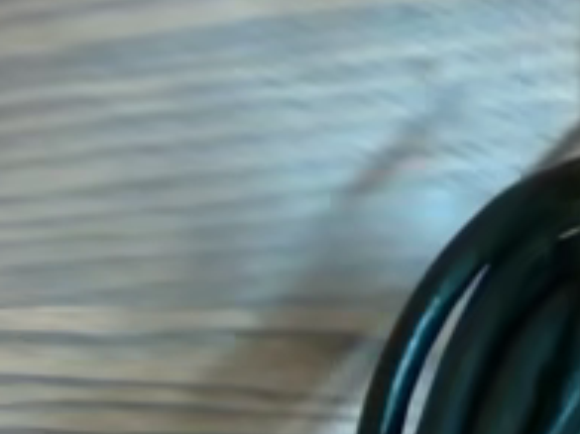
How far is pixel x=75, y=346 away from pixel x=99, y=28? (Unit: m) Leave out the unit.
0.074
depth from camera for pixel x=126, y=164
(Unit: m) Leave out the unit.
0.235
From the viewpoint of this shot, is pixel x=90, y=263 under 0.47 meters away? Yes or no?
Yes
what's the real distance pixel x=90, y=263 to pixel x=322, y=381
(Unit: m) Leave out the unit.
0.060
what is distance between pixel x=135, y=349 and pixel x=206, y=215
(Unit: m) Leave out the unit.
0.035
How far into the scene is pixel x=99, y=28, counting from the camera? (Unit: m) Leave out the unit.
0.239
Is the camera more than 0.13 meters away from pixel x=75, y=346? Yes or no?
Yes
